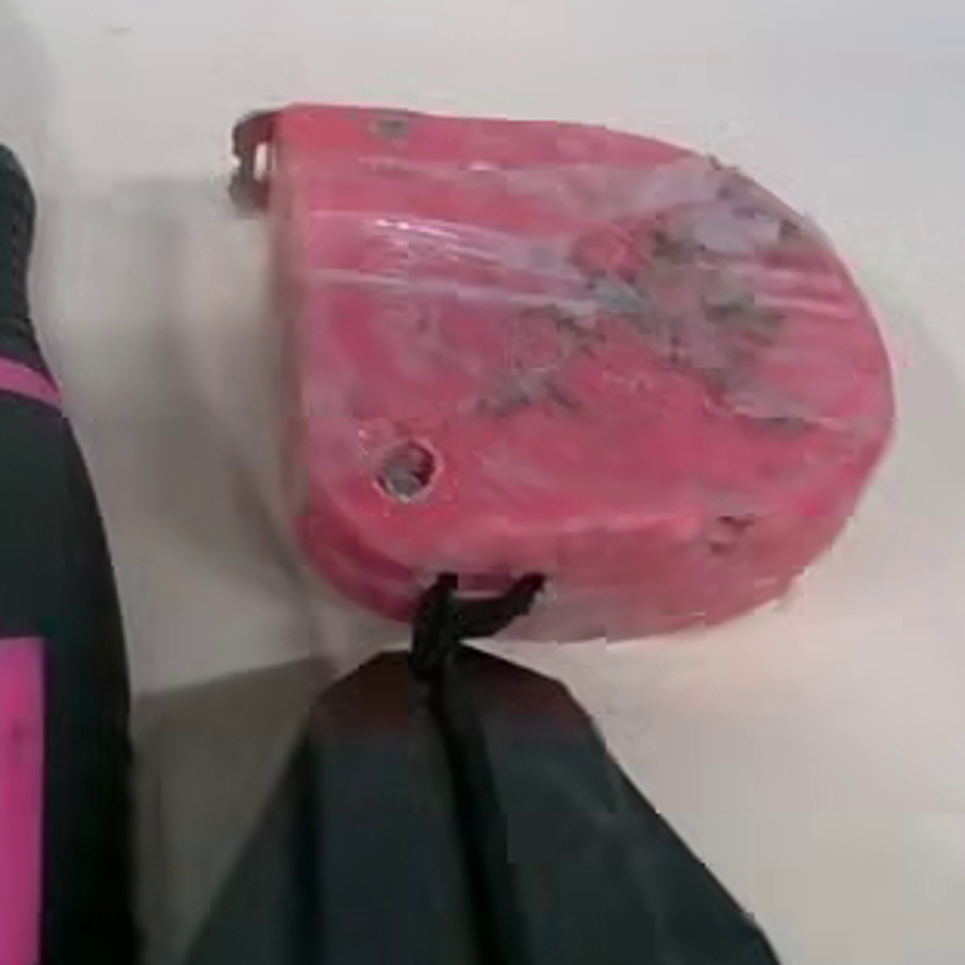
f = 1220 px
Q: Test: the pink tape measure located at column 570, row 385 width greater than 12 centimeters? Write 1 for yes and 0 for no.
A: 0
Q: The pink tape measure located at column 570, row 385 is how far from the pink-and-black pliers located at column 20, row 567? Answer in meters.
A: About 0.047 meters.
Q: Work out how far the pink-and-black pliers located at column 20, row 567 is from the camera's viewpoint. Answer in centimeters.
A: About 9.2 centimeters.
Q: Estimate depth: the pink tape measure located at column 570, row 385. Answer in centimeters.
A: About 10.3 centimeters.
